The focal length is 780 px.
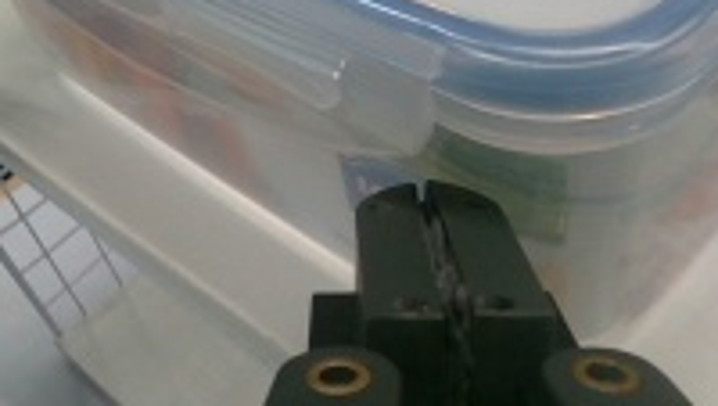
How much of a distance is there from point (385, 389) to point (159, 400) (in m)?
0.321

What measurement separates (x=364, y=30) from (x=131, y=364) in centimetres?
32.4

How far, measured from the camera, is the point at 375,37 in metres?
0.096

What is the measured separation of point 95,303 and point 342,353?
0.381m

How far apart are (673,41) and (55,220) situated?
0.470 meters

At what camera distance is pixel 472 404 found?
0.252 ft

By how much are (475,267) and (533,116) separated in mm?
18

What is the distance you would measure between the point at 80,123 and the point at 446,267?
14.3 cm

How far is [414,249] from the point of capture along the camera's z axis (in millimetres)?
91

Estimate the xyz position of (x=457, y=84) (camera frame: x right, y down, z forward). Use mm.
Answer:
(11, -14, 90)

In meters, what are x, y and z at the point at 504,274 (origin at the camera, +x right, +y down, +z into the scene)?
(0.015, 0.008, 0.083)

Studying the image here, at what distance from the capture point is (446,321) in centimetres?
7.9

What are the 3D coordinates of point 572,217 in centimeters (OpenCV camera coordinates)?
(2.9, 0.2, 10.6)

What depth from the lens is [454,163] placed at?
103mm

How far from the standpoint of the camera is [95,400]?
1.275ft

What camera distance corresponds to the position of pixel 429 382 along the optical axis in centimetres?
7.9

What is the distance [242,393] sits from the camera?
36.0cm

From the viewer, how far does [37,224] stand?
49.6 centimetres
